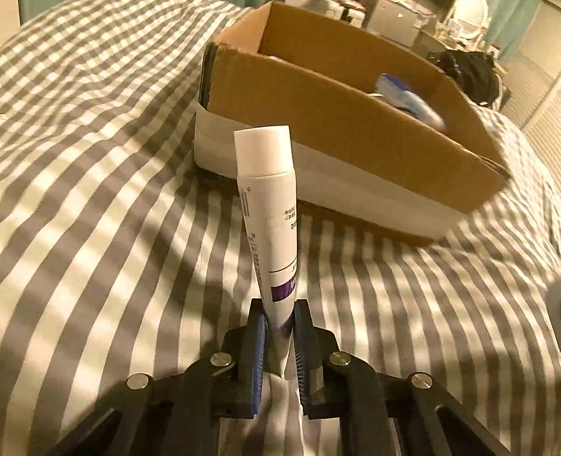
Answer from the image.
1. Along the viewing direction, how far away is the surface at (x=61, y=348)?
about 6.1 cm
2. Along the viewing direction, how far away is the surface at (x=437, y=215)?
about 17.8 cm
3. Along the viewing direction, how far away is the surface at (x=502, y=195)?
about 21.9 cm
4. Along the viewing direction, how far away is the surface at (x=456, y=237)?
about 21.4 cm
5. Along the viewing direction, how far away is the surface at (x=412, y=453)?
about 4.4 cm
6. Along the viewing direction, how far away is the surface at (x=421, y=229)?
about 19.6 cm
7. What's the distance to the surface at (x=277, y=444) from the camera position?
about 9.4 cm
